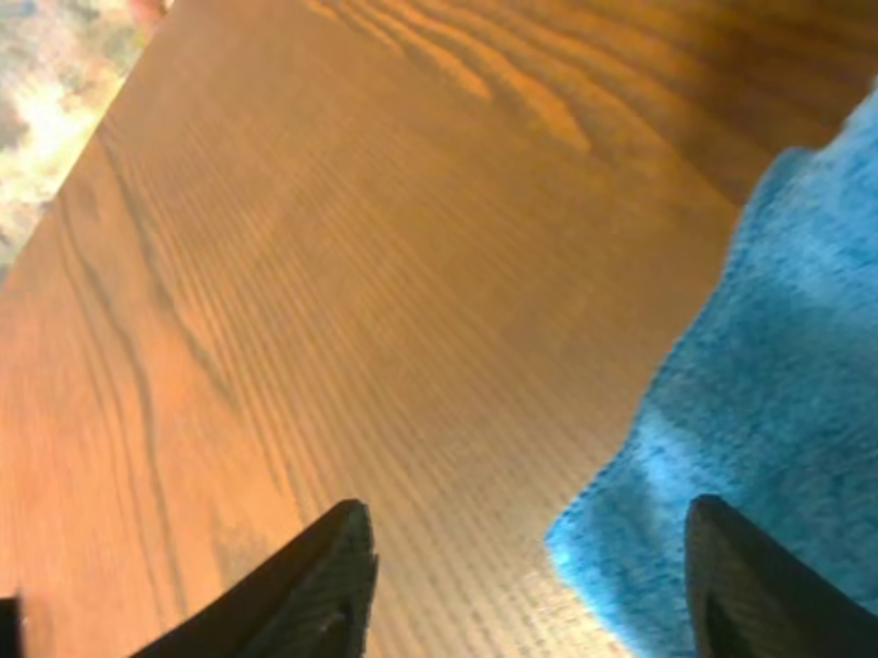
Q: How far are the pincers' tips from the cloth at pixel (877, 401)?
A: 6 cm.
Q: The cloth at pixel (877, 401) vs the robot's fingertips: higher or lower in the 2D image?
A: Higher.
